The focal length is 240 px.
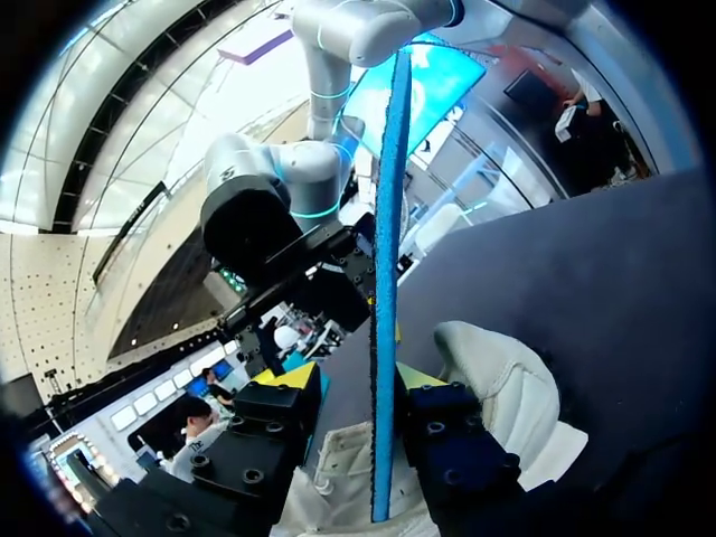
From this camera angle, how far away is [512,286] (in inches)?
10.79

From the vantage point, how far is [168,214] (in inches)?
166.89

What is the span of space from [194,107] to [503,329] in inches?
227.11

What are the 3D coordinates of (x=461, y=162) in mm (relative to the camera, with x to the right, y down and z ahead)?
(1737, -1832, 3319)

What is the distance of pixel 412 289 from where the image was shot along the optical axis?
735 mm

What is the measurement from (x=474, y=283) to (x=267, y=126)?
5956 millimetres

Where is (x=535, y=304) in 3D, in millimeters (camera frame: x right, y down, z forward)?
(201, 35, 208)

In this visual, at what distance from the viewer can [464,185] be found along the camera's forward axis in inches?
78.38

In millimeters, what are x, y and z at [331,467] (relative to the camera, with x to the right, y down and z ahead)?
(-15, 122, 112)

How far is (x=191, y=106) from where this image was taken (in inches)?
120.53

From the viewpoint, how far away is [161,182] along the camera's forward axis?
12.189 feet

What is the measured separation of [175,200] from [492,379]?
6282 millimetres

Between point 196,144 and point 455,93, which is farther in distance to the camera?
point 196,144

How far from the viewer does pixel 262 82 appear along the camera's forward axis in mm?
3585

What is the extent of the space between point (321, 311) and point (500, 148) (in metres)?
2.582

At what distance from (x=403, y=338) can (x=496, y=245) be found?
0.274 metres

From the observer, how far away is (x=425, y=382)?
0.293ft

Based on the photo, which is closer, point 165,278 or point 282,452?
point 282,452

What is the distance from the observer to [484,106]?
3.700ft

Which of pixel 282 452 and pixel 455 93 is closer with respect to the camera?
pixel 282 452

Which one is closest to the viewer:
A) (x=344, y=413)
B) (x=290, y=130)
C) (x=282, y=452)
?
(x=282, y=452)

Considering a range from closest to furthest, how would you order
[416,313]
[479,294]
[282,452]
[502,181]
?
[282,452] < [479,294] < [416,313] < [502,181]

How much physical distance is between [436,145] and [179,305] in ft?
25.753
